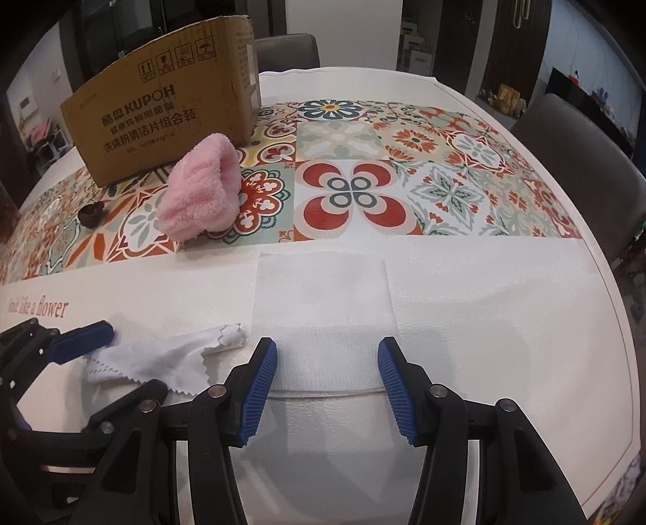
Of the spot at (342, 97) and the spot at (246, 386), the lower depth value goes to the spot at (246, 386).
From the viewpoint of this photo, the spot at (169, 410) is 7 cm away.
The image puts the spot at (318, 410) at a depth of 11 cm.
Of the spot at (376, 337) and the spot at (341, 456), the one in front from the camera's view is the spot at (341, 456).
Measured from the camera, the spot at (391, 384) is 10 cm away.
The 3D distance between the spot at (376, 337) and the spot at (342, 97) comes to 38 cm.
